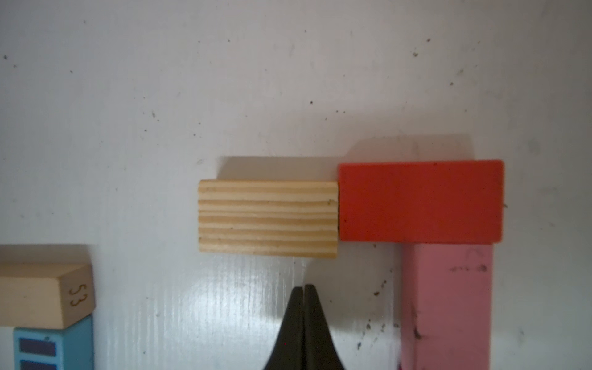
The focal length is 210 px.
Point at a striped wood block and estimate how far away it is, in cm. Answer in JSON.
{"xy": [268, 219], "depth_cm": 9.3}
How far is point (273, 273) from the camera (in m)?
0.110
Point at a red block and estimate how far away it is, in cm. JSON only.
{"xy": [420, 201], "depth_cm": 8.6}
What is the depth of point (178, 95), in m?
0.107
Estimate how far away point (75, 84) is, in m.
0.111
